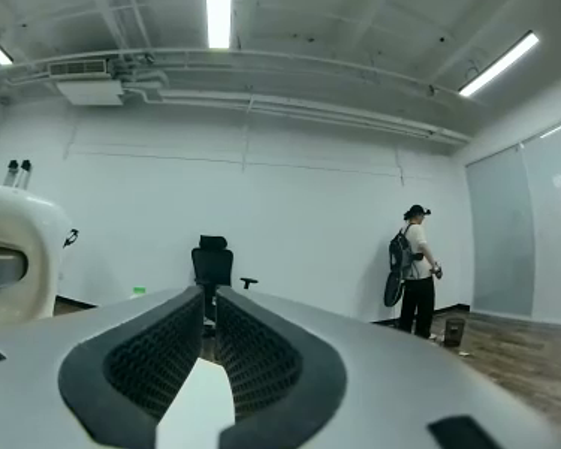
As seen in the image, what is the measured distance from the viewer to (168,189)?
249.3cm

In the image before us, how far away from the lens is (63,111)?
2.010 meters

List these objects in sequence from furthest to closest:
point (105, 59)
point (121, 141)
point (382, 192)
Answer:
point (382, 192) → point (121, 141) → point (105, 59)

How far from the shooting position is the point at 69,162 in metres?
2.059

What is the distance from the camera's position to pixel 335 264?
122.40 inches

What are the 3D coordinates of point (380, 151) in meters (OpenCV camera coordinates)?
(1.624, -1.066, 3.501)

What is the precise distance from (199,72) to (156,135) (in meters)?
1.068

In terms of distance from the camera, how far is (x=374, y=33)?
8.036ft

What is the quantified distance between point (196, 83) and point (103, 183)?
1.843 m

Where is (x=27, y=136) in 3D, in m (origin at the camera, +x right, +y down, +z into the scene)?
(-3.687, -1.132, 1.801)

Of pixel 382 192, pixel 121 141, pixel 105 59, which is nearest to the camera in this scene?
pixel 105 59

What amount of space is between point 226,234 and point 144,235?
1.004m

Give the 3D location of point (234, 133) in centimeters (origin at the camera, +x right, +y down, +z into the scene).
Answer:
(-58.1, -120.0, 280.5)

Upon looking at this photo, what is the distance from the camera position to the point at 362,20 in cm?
202.1

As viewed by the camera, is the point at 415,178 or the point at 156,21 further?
the point at 415,178

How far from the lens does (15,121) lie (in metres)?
1.699

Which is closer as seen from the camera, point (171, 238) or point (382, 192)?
point (171, 238)

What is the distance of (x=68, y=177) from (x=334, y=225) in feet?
11.985

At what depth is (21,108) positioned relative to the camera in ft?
5.660

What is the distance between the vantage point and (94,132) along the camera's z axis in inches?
86.15

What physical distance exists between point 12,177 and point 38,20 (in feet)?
7.236

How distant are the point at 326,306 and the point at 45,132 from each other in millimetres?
4700
